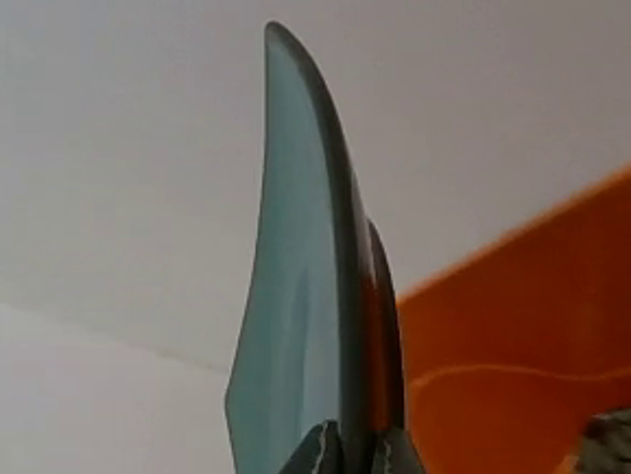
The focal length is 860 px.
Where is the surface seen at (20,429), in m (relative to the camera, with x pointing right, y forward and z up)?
(-0.270, 0.794, -0.177)

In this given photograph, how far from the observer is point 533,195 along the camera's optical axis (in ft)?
1.59

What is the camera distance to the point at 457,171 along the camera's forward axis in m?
0.48

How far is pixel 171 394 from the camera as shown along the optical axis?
860mm

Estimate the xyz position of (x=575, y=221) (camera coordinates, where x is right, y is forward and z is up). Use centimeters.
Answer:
(8.9, 28.9, 0.5)

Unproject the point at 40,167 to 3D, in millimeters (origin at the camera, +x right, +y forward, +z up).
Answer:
(-180, 591, 44)

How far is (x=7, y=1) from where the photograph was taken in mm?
449

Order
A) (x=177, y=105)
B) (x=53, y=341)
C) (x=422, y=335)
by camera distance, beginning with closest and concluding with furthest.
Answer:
(x=422, y=335)
(x=177, y=105)
(x=53, y=341)

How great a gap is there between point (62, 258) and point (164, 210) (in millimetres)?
157

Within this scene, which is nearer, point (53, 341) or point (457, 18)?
point (457, 18)

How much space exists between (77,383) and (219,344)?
14.1cm

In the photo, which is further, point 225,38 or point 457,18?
point 225,38

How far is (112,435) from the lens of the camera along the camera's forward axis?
32.40 inches

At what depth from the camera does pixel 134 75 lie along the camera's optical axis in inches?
18.82

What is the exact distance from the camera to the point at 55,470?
0.79 m

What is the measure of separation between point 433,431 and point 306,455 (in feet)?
1.03

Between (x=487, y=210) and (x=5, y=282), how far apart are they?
0.47 m

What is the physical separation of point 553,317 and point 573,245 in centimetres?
5.9

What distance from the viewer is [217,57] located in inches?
17.63

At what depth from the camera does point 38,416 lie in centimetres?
80.4

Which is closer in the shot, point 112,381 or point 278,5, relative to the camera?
point 278,5

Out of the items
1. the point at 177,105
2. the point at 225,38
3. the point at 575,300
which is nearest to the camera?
the point at 575,300

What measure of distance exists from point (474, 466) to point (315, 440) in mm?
326
